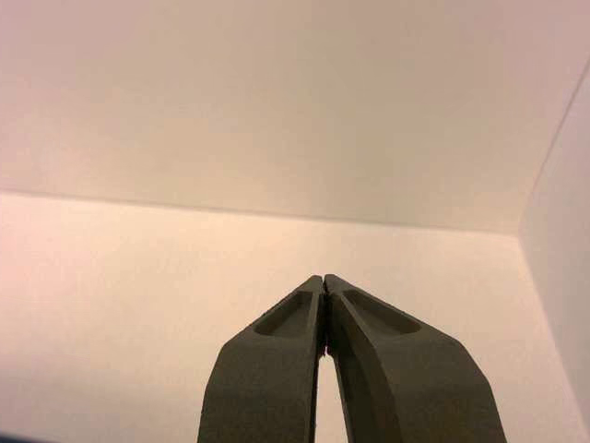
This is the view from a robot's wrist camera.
Of the point at x=498, y=87 and the point at x=182, y=220, which has the smaller depth? Use a full sentence. -> In this photo, of the point at x=498, y=87 and the point at x=182, y=220, the one closer to the camera is the point at x=498, y=87.
For this image, is the point at x=149, y=325 less than 70 centimeters away from the camera? Write 1 for yes and 0 for no. -> 1
Depth of the point at x=471, y=316 from the viewer? [cm] Roughly is fine. Use a full sentence. -> The point at x=471, y=316 lies at roughly 53 centimeters from the camera.
